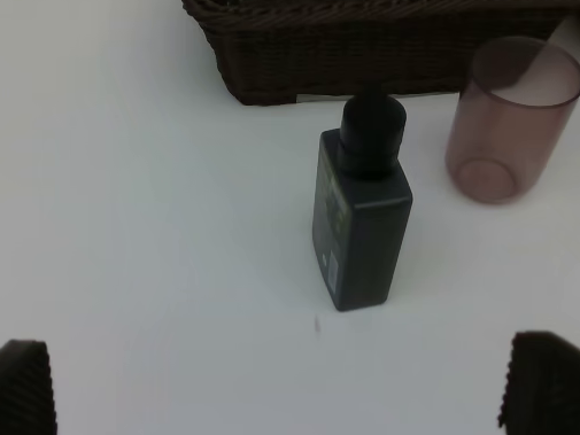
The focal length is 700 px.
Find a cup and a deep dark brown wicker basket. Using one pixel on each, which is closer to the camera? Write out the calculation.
Cup: at (519, 132), depth ~ 42.5 cm
Deep dark brown wicker basket: at (327, 29), depth ~ 48.1 cm
Compare the depths: 42.5 < 48.1
Answer: cup
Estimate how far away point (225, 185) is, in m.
0.500
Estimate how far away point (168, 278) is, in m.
0.448
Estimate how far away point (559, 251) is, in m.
0.459
